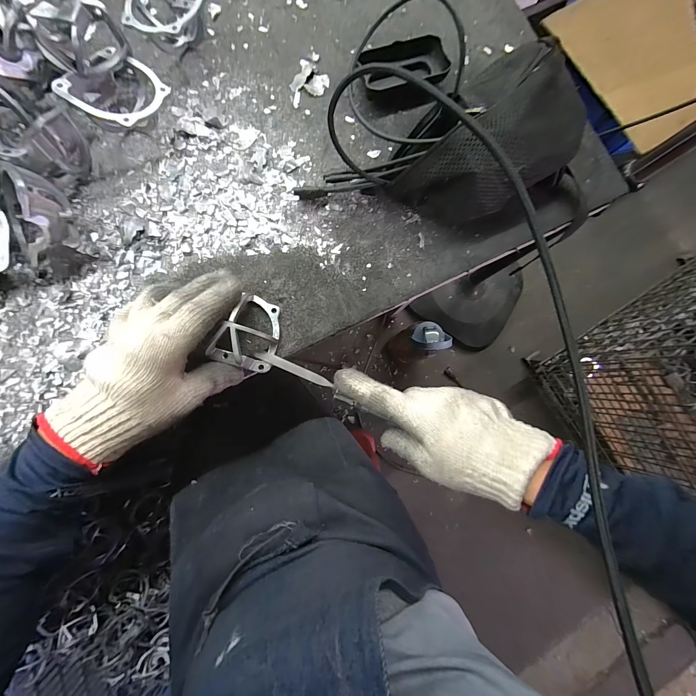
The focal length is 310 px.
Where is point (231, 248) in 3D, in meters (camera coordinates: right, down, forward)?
(-0.130, -0.111, 0.344)

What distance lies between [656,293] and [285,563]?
5.387ft

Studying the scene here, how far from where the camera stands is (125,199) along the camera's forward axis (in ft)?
1.116

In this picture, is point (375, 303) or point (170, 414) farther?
point (375, 303)

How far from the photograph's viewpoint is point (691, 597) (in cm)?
21.5

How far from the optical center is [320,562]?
12.63 inches

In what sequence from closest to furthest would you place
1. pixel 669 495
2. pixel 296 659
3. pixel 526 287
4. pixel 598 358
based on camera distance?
pixel 296 659 < pixel 669 495 < pixel 598 358 < pixel 526 287

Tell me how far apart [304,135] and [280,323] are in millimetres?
230

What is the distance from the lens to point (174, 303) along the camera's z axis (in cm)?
27.5

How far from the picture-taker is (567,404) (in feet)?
3.552

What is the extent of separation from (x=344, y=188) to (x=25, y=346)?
37.0 cm

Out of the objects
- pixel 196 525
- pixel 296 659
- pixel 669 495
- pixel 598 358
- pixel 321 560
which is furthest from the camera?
pixel 598 358

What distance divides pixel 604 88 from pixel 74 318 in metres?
1.590

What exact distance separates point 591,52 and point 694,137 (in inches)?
37.55

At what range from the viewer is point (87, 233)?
0.333 metres

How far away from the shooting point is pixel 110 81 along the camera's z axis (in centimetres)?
33.3

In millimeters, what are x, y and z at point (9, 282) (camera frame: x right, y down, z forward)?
(-348, -67, 317)

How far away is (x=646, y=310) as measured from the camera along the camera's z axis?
114.7cm

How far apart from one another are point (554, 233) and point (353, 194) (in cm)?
26.8

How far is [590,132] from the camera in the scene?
1.324 feet

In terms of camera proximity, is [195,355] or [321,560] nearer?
[195,355]

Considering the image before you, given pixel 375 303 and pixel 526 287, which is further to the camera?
pixel 526 287

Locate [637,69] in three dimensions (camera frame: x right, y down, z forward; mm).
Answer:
(898, -865, 957)
